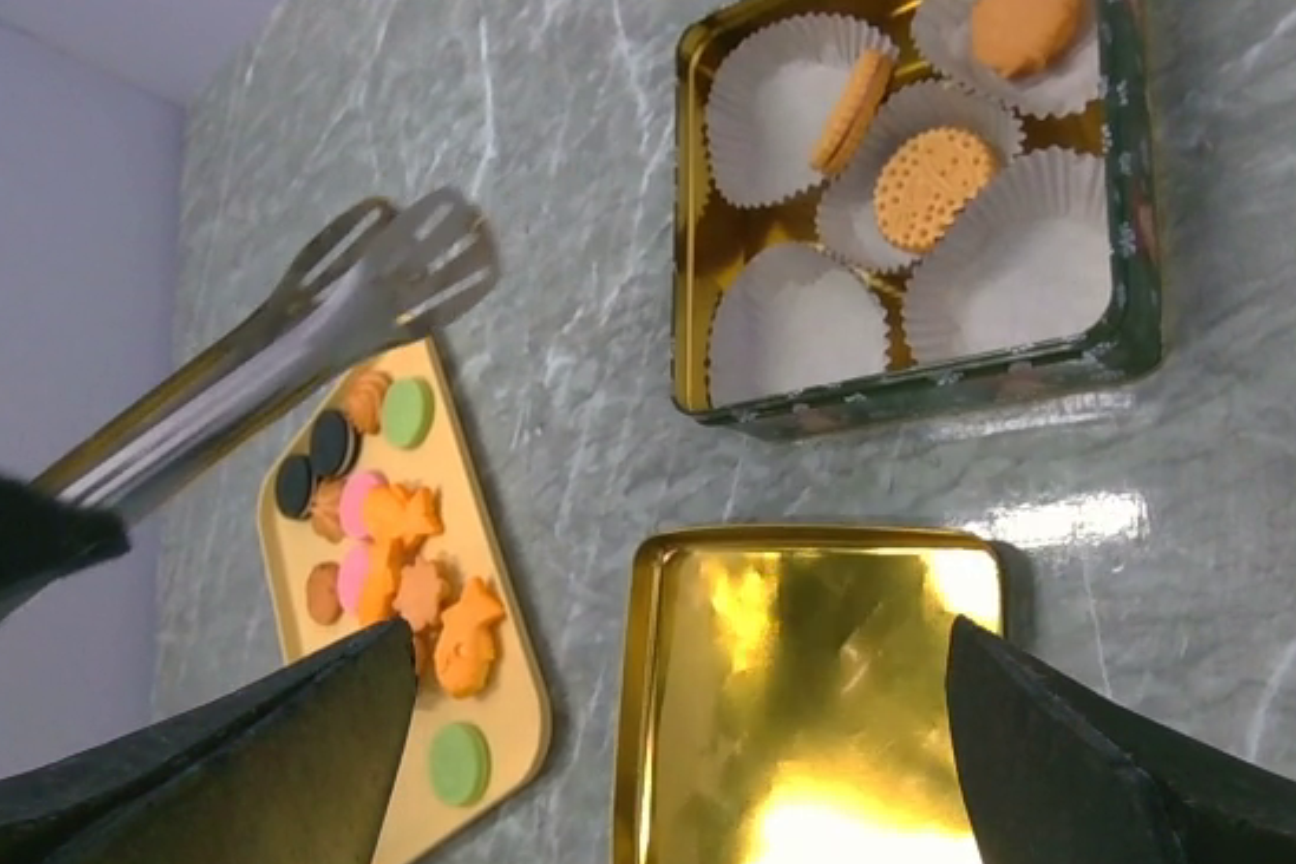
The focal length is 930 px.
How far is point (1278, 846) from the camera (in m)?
0.063
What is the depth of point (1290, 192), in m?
0.284
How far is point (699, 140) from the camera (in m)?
0.388
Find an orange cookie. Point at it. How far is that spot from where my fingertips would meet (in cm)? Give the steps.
Where the fingertips would meet: pixel (675, 646), depth: about 14.9 cm
Orange cookie: pixel (1028, 15), depth: about 32.0 cm
Forward = object depth - fingertip depth = 32.0 - 14.9 = 17.1 cm
Right of the fingertips: about 11.7 cm
Down from the fingertips: about -19.8 cm
Straight-line distance = sqrt(forward^2 + right^2 + down^2) = sqrt(17.1^2 + 11.7^2 + (-19.8)^2) = 28.7 cm
